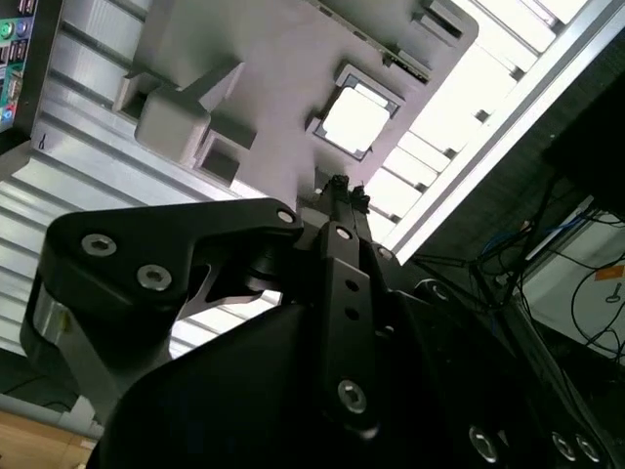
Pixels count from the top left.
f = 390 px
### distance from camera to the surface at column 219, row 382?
0.063 meters

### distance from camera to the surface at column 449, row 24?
0.268 meters

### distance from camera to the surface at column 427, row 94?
0.312 meters

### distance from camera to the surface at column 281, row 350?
0.075 meters

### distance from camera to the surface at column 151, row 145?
0.193 meters

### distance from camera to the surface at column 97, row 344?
0.071 meters

